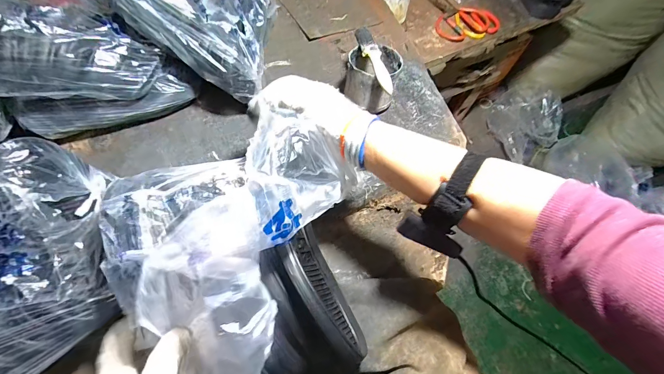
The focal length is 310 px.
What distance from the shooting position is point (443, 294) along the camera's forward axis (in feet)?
3.140

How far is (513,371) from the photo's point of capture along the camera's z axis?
891 mm

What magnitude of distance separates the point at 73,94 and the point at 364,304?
1.685ft

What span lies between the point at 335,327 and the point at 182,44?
0.443 metres

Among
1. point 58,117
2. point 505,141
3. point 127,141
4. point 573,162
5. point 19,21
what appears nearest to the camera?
point 19,21

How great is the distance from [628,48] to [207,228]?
5.423 feet

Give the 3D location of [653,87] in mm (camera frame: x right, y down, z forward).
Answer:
(1094, -337, 1048)

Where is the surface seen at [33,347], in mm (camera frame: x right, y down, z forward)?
(-314, 168, 323)

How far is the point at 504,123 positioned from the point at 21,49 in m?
1.414

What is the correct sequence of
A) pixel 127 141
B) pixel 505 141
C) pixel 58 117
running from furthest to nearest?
pixel 505 141
pixel 127 141
pixel 58 117

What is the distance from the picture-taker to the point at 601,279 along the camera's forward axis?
0.218 meters

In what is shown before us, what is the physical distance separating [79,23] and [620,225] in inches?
24.91

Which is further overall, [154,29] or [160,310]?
[154,29]

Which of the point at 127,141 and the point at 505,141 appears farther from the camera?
the point at 505,141

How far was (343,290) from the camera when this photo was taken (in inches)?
17.89

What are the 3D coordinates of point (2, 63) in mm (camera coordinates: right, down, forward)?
(-406, -153, 380)

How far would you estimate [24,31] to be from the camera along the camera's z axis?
1.245 ft

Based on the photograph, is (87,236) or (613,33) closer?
(87,236)

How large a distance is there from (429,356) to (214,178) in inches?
14.00

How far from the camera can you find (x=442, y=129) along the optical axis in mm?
565

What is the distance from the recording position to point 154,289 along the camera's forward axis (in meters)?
0.268

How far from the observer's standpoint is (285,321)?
363 mm

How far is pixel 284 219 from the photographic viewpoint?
306 millimetres
